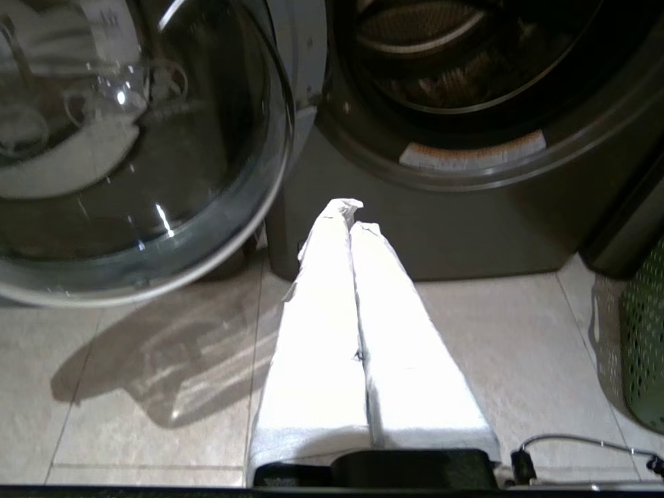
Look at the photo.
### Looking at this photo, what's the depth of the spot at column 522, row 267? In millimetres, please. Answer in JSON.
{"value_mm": 1023}

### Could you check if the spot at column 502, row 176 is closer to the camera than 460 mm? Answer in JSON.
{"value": false}

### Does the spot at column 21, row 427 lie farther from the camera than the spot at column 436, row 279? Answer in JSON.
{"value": false}

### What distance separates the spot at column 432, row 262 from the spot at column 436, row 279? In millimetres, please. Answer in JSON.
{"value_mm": 64}

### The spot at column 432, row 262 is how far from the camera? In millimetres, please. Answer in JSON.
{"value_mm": 972}

